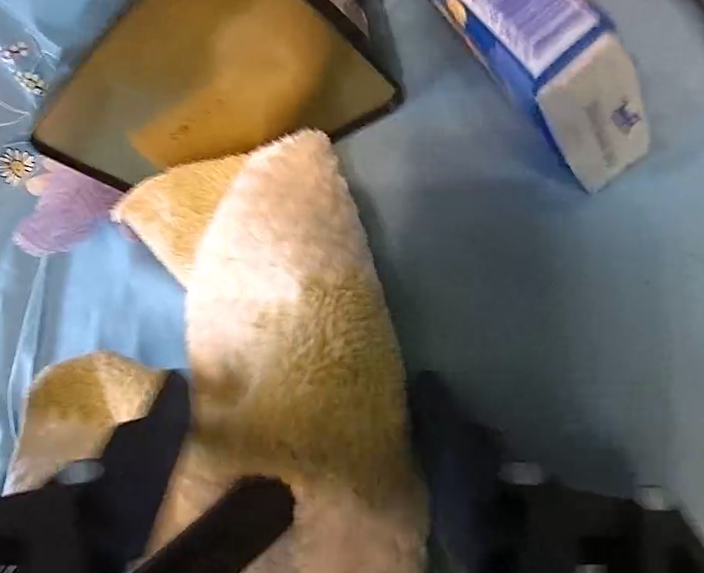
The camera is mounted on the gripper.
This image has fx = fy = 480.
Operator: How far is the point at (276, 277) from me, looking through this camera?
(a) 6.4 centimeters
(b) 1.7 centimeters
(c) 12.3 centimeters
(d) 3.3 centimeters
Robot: c
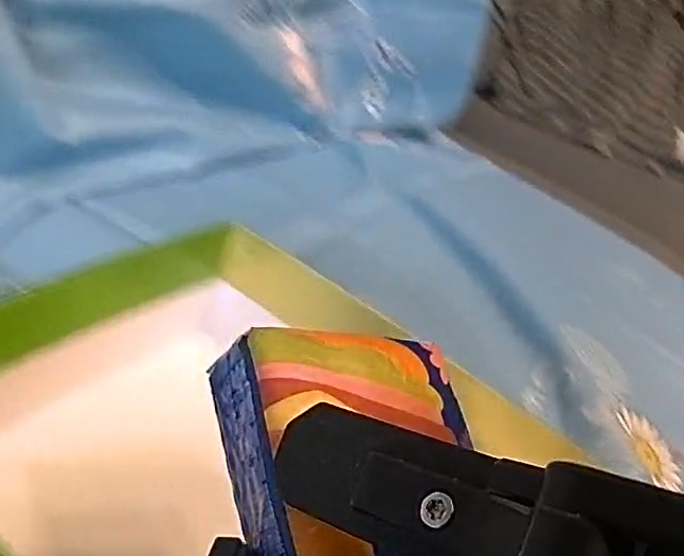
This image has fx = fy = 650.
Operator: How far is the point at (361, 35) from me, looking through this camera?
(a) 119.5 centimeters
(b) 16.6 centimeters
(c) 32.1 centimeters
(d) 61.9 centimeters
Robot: d
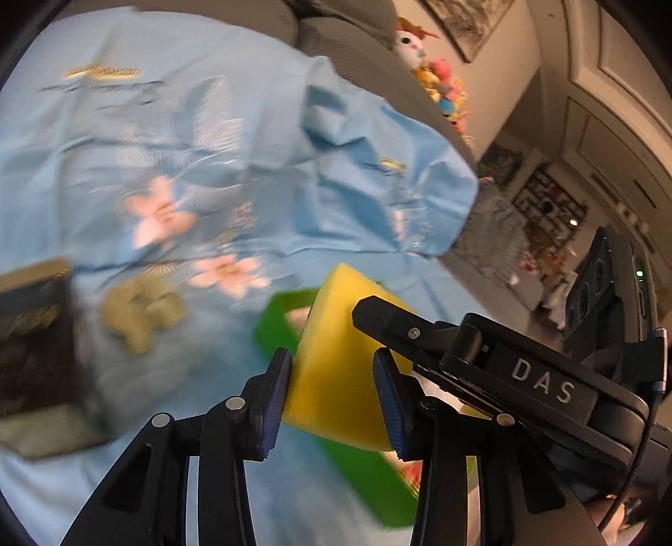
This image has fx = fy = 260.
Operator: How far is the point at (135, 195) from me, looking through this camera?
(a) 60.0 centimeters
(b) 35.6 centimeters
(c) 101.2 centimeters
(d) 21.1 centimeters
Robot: d
